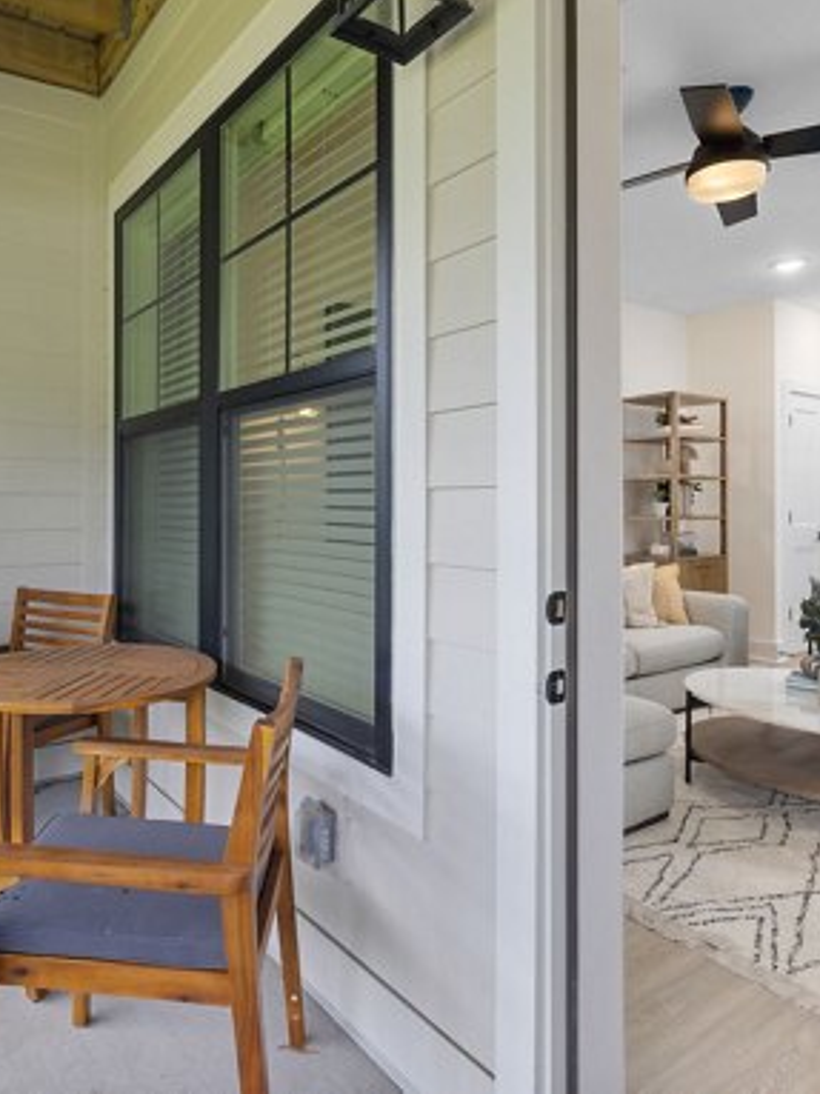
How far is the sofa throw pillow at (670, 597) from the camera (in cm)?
470.3
